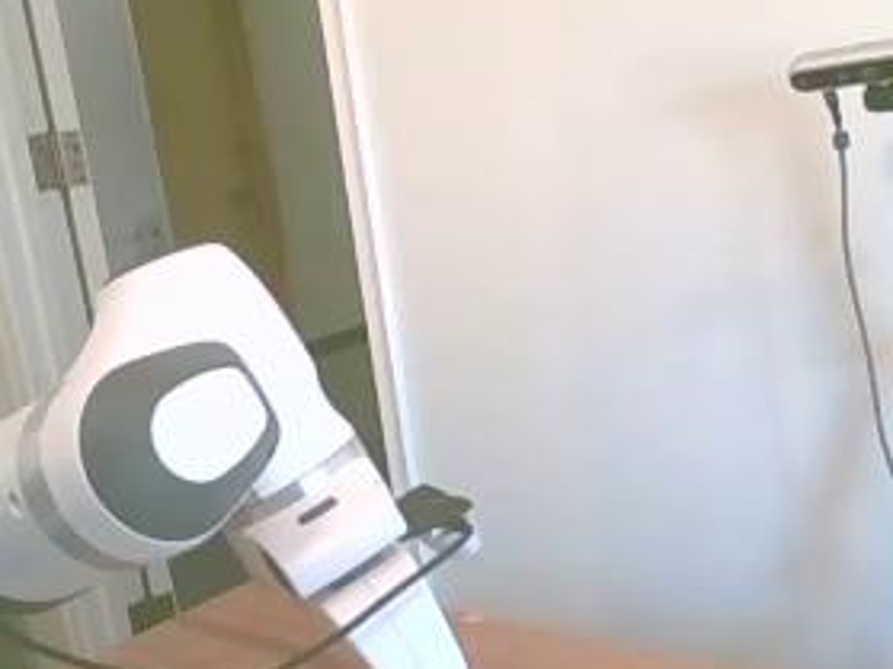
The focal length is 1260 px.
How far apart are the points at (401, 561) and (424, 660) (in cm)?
4.9
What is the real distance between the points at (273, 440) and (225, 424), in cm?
3.1
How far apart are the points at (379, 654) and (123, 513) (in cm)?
13.8
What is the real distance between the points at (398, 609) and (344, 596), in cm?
2.7
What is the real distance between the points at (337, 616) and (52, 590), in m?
0.14
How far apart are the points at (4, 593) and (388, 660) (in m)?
0.19
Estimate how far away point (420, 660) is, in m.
0.60
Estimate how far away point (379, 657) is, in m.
0.60
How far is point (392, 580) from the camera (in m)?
0.60
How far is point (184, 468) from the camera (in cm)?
55.9
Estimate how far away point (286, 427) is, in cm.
63.4
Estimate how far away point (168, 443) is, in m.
0.56
